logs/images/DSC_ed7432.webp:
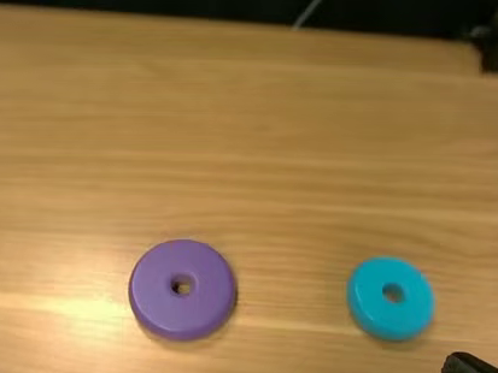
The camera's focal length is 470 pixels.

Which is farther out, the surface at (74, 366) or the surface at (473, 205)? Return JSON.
{"answer": "surface at (473, 205)"}
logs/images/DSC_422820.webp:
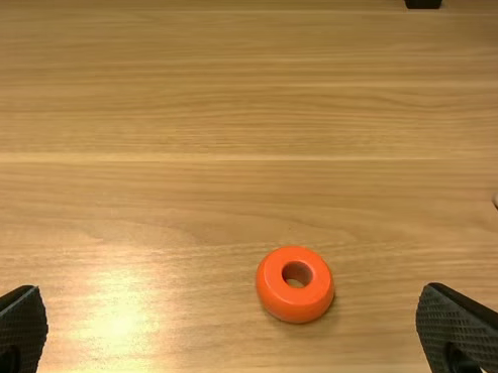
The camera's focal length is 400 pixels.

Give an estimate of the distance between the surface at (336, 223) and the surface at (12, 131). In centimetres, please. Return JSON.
{"answer_cm": 27.0}
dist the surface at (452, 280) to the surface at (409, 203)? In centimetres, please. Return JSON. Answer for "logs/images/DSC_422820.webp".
{"answer_cm": 6.2}
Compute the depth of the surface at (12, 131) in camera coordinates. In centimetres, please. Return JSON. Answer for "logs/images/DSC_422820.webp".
{"answer_cm": 31.8}
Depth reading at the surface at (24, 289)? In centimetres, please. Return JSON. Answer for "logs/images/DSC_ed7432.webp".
{"answer_cm": 33.8}
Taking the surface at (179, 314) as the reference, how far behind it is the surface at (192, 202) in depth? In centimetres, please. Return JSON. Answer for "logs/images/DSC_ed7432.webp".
{"answer_cm": 8.0}
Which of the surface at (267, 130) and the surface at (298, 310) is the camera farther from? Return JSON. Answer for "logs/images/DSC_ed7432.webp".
{"answer": "surface at (267, 130)"}
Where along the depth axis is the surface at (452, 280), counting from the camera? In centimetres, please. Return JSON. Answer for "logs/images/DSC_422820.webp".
{"answer_cm": 24.4}
